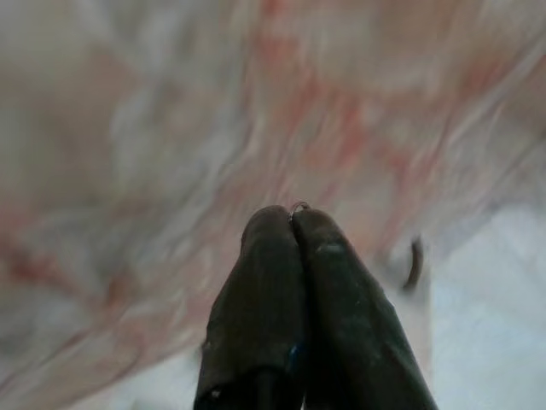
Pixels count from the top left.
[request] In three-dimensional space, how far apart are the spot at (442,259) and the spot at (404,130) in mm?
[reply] 712 mm
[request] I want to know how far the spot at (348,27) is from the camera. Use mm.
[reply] 147 mm
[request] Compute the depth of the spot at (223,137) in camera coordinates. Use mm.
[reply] 166 mm
